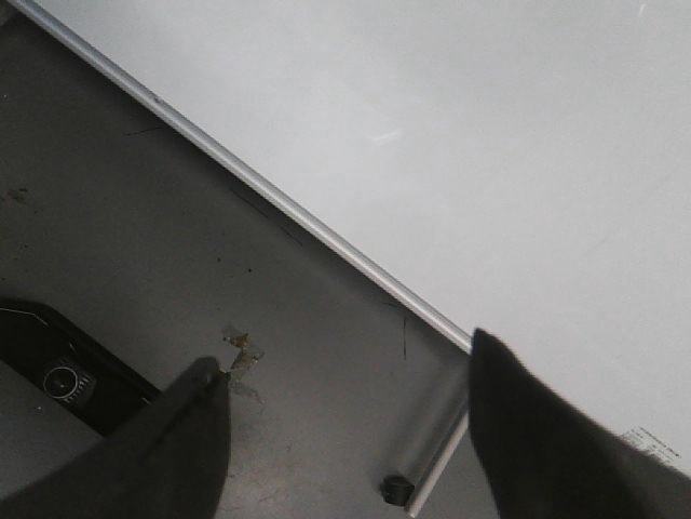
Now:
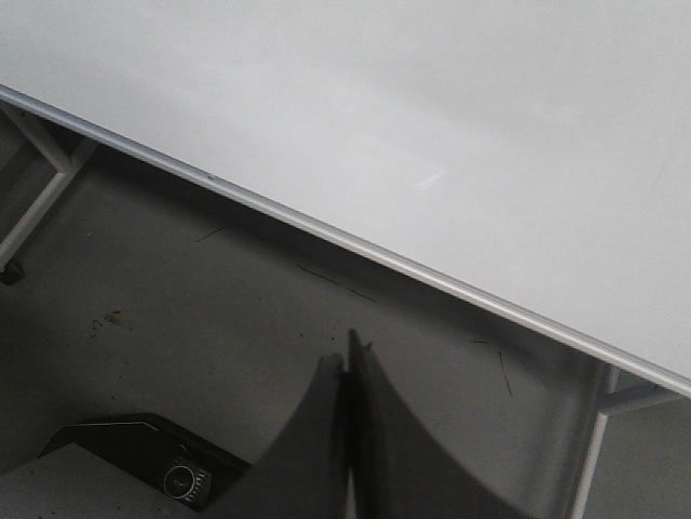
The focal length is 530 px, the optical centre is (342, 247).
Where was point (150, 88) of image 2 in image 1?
out of view
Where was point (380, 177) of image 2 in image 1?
[339, 157]
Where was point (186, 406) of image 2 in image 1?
[82, 304]
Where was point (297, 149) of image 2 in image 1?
[259, 101]
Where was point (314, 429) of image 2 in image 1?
on the gripper
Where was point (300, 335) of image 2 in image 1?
[217, 260]
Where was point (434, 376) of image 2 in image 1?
[339, 328]
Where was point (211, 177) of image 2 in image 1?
[157, 100]
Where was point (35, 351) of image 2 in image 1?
out of view
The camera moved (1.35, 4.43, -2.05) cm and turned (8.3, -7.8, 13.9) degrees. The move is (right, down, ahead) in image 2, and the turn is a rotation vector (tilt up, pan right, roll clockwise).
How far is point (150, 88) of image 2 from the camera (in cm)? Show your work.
Same point in image 1: out of view, so can't triangulate
Estimated depth ≈ 49.2 cm
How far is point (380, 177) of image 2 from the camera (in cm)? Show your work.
Same point in image 1: (339, 157)
Lens distortion: small
Without the rotation = (339, 157) rotated by (-8.3, 7.8, -13.9) degrees = (398, 228)
Parallax in y = 228 - 177 = 51 px
Pixels from centre = 228 - 247 = -19 px
Depth = (focal length * move down - pixels from centre * move ahead) / parallax = (530 * 4.43 - (-19) * (-2.05)) / 51 = (2347.9 - 38.95) / 51 = 2308.95 / 51 = 45.3 cm
